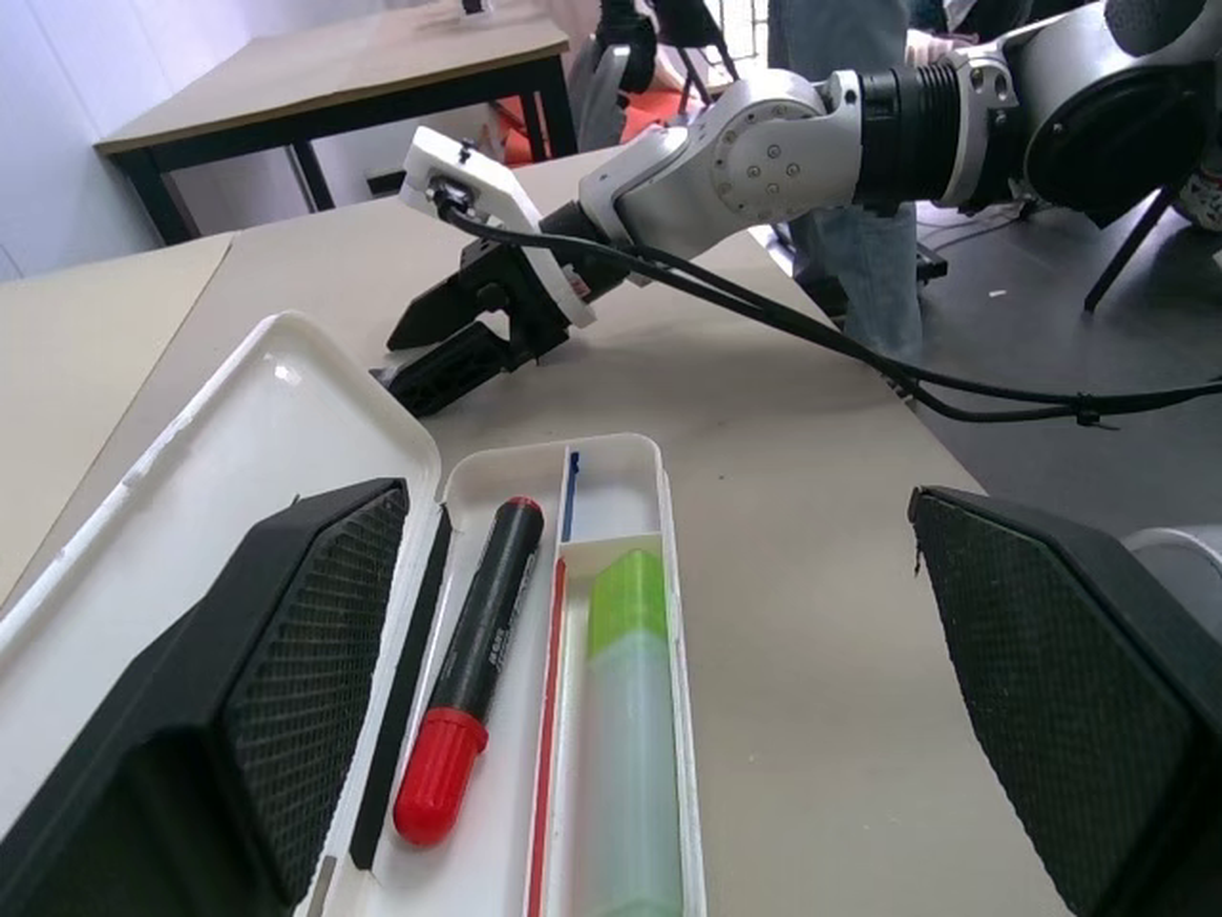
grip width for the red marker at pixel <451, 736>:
17 mm.
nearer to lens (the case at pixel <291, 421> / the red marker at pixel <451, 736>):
The red marker.
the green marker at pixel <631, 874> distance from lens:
165 mm.
